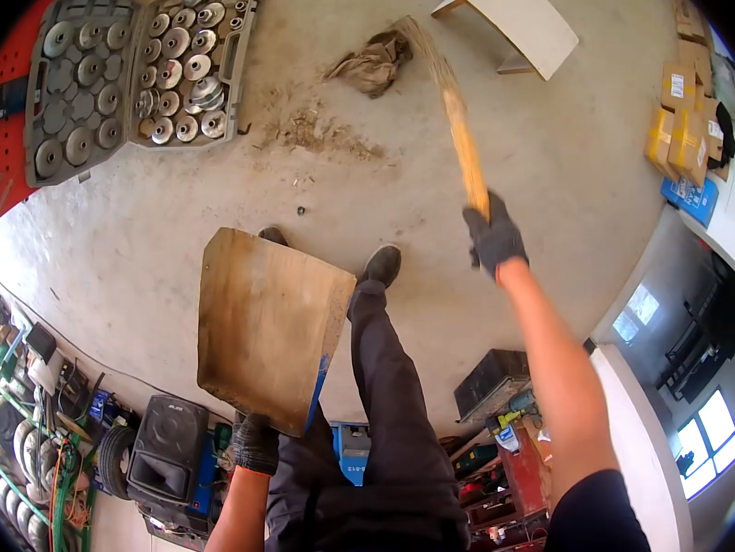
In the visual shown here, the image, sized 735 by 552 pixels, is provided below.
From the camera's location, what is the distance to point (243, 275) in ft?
1.416

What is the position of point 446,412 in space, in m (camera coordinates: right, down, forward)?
(0.507, 0.868, 1.608)

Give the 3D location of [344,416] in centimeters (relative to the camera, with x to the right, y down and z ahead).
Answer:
(-13.1, 80.1, 147.7)

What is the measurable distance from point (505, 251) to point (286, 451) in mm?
525

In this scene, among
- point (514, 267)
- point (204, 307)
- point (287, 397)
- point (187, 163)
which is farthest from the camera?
point (187, 163)

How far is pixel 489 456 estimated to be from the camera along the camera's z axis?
1611 mm

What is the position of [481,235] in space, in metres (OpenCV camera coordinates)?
(0.162, -0.058, 0.377)

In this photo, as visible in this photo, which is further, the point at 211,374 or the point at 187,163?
the point at 187,163

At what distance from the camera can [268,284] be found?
16.77 inches

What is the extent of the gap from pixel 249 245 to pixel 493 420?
135.4cm

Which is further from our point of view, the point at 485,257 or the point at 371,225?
the point at 371,225

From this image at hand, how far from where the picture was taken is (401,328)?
41.60 inches

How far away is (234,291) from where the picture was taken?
0.440m

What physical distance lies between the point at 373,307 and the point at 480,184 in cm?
48.1

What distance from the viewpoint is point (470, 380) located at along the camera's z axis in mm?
1292

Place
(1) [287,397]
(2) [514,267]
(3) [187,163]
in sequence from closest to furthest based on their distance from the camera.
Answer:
(2) [514,267], (1) [287,397], (3) [187,163]

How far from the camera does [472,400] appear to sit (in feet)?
4.002

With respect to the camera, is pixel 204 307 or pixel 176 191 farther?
pixel 176 191

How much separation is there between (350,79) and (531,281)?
1.962 feet

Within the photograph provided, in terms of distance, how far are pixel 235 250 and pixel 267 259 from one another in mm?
64

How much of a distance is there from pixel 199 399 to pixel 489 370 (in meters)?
1.575

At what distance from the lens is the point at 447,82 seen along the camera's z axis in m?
0.392

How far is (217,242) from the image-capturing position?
399 mm
